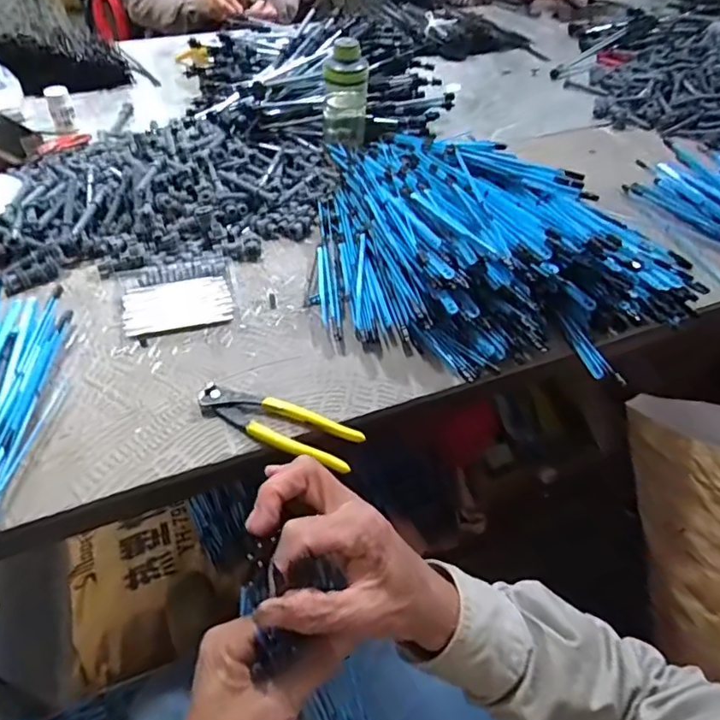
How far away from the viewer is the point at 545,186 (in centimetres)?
63.4

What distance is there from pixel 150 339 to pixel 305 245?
0.25 metres

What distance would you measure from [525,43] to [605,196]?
1.875ft

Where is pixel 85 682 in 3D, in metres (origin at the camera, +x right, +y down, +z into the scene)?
(-0.450, 0.527, 0.908)

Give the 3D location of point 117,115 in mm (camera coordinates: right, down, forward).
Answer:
(-451, -454, 961)

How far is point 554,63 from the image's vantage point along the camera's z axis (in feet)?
3.67

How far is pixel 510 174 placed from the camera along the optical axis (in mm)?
654

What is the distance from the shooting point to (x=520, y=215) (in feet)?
2.00

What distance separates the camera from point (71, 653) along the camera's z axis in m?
0.93

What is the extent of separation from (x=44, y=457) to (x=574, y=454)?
1.03 metres

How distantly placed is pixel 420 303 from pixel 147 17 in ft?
4.03

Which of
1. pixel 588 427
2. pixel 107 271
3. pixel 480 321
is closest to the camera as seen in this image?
pixel 480 321

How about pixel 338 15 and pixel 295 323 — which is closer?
pixel 295 323

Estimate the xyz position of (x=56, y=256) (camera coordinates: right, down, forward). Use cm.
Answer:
(-37.5, -12.8, 64.8)

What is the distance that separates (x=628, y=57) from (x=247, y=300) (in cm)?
97.3

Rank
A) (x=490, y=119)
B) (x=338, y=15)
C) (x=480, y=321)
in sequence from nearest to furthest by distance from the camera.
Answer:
(x=480, y=321), (x=338, y=15), (x=490, y=119)

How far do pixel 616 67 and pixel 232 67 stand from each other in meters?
0.77

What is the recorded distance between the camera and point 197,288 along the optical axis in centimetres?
64.4

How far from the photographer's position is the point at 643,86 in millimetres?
1001

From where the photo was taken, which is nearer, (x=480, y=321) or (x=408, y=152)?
(x=480, y=321)

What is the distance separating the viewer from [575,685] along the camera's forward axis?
34.0cm

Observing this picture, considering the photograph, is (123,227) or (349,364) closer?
(349,364)

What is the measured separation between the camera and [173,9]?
127.8 cm
